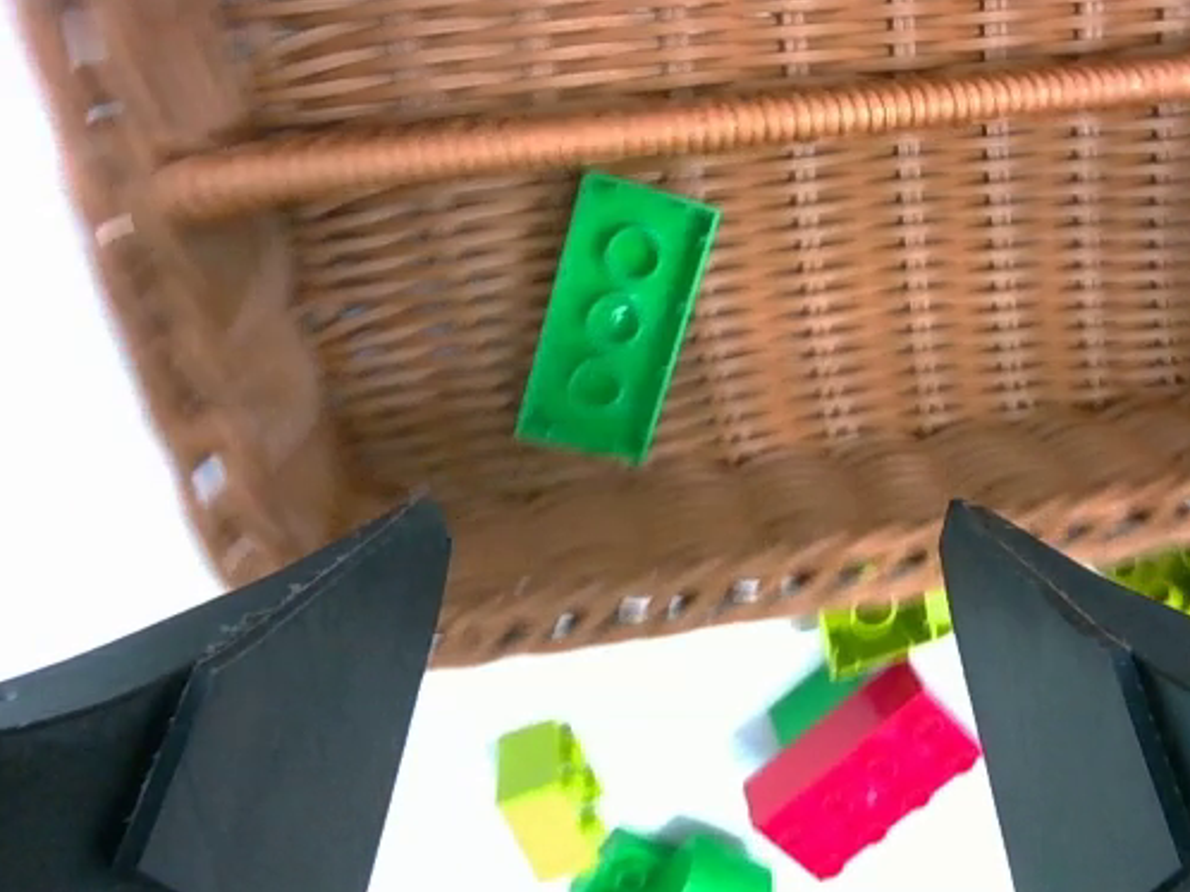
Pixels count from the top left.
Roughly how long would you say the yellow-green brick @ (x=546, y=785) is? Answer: ~0.042 meters
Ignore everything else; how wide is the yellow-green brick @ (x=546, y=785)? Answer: ~0.029 meters
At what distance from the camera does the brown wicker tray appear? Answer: ~0.252 meters
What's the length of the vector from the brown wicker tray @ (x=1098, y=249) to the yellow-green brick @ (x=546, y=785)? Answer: ~0.208 meters
